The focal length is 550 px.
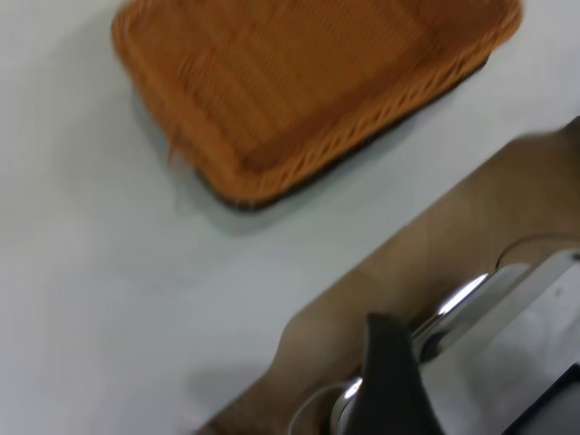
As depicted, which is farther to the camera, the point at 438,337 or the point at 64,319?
the point at 438,337

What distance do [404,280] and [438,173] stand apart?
94.7 centimetres

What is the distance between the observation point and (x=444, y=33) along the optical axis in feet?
1.82

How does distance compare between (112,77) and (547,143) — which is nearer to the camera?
(112,77)

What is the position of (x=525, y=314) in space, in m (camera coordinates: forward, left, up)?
(0.799, -0.327, -0.129)

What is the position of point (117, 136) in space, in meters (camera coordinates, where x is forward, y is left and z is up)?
(0.557, 0.178, 0.088)

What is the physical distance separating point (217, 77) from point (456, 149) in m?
0.26

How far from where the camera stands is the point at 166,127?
43.2cm

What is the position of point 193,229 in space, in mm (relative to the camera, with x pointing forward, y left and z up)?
(548, 101, -6)

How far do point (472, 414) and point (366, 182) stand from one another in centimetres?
41.1

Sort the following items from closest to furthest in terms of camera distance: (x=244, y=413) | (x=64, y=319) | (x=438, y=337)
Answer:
(x=64, y=319) → (x=438, y=337) → (x=244, y=413)

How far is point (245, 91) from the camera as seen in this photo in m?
0.54

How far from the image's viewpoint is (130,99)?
1.857ft

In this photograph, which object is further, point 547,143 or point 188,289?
point 547,143

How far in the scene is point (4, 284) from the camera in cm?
52.1

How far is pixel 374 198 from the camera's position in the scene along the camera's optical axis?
0.57 metres

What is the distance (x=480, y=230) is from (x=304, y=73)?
114.5cm

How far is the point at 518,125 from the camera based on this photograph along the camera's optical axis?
601 millimetres

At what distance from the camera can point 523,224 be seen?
1.58 meters

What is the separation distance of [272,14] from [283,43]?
31 millimetres

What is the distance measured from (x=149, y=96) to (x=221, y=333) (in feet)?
0.76

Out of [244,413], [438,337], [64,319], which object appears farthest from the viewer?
[244,413]

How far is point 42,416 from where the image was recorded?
0.50 metres
